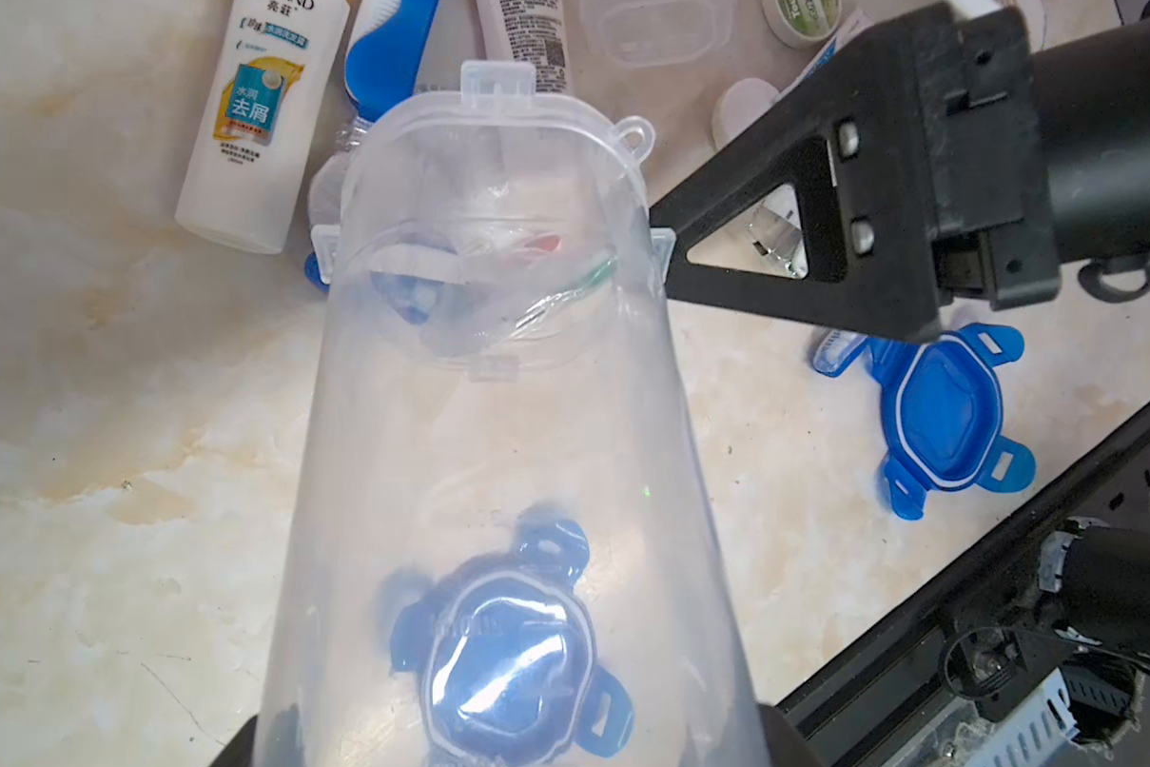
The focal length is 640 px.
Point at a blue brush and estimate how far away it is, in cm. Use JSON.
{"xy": [400, 11], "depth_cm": 27.2}
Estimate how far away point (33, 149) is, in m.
0.236
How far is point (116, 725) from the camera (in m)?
0.238
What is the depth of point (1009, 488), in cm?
37.6
